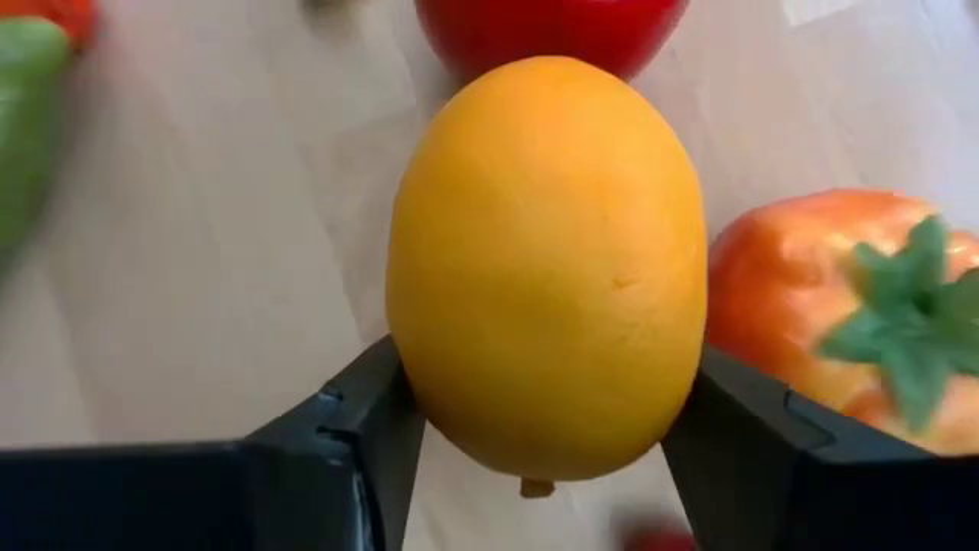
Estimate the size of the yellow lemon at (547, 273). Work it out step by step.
Physical size ~ 7.3 cm
Endpoints: (547, 57), (547, 493)
Size in pixels = 493 - 57 = 436 px
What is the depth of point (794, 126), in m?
0.181
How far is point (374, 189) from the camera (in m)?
0.175
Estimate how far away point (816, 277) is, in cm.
11.7
